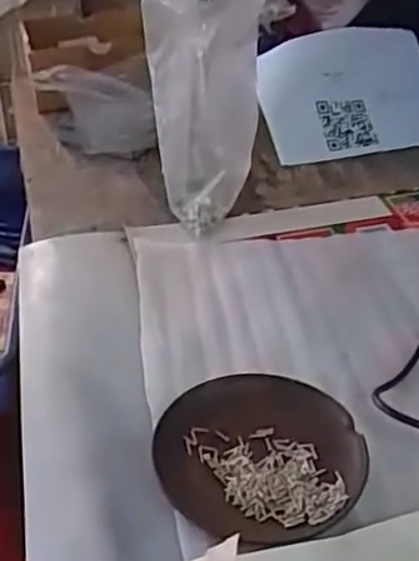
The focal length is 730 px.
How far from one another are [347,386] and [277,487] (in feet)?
0.33

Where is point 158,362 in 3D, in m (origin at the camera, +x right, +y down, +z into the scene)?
(-0.034, 0.054, 0.478)

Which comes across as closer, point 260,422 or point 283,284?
point 260,422

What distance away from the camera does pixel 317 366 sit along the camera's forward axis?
1.582ft

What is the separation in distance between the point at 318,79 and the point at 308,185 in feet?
0.47

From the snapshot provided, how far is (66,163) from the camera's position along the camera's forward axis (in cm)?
72.0

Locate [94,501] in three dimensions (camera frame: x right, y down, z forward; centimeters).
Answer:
(-6.2, 11.9, 39.4)

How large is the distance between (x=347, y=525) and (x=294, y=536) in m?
0.03

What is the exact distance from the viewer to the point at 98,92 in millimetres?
699

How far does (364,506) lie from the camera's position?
385 millimetres

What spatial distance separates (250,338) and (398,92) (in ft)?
1.32

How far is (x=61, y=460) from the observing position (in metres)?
0.42

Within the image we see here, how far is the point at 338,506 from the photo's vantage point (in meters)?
0.38

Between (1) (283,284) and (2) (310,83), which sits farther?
(2) (310,83)

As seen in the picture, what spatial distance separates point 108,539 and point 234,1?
1.240 ft

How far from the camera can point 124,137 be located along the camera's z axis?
0.73 metres

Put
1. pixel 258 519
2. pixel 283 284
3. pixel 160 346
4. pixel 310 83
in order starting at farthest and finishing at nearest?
pixel 310 83 > pixel 283 284 > pixel 160 346 > pixel 258 519

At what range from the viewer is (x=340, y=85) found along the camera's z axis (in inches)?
29.94

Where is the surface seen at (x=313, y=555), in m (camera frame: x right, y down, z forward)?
(0.051, 0.134, 0.358)

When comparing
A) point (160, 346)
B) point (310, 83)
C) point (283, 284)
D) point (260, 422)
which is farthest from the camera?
point (310, 83)

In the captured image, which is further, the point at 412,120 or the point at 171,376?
the point at 412,120

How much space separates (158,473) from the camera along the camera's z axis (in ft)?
1.31
